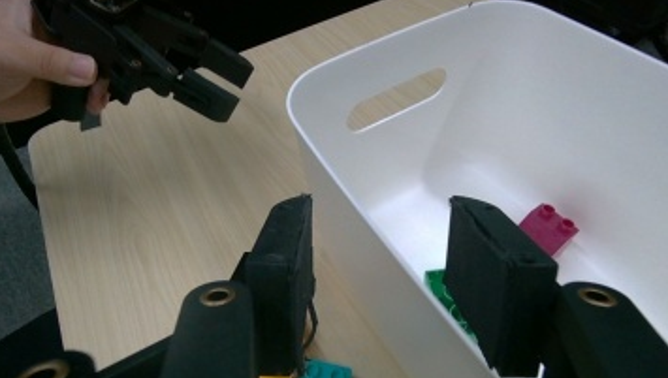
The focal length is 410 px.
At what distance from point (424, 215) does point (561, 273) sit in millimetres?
109

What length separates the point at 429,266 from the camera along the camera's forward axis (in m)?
0.31

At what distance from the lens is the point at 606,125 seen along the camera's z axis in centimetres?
24.7

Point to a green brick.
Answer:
(437, 288)

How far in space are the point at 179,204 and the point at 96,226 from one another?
7.2cm

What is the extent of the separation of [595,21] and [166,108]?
1686 mm

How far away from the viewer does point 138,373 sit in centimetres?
6.2

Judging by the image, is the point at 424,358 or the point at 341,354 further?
the point at 341,354

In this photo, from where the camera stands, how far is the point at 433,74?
45.8 centimetres

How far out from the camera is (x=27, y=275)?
3.559 ft

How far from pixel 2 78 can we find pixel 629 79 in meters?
0.38

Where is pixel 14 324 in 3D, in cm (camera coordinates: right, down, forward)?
(-77.5, 32.9, 99.9)

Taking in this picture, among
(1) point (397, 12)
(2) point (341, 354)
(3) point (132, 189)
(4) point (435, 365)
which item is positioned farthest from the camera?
(1) point (397, 12)

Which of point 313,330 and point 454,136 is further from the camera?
point 454,136

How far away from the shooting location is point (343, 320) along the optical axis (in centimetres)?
28.8

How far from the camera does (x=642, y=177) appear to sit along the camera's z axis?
24.1 cm

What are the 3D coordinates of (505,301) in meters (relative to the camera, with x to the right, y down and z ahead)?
(0.031, 0.020, 0.071)

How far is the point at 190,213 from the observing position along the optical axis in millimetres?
363
